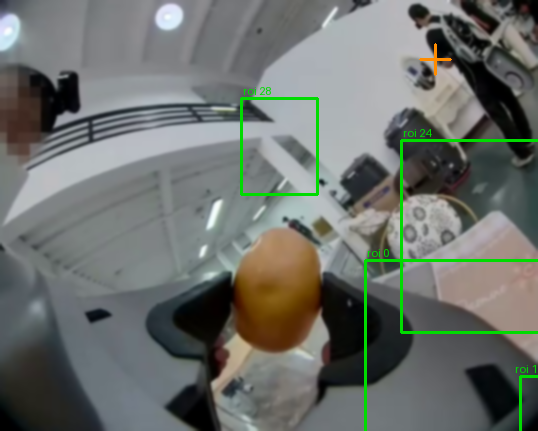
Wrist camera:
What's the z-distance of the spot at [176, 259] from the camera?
3.56 meters
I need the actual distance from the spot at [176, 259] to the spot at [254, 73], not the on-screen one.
6.78 meters
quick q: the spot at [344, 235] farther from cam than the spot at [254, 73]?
no
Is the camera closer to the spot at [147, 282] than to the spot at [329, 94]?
no
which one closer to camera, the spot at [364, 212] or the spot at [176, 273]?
the spot at [364, 212]
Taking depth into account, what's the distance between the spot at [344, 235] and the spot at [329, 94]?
2.25 meters
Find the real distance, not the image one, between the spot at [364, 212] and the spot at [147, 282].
5.33 meters
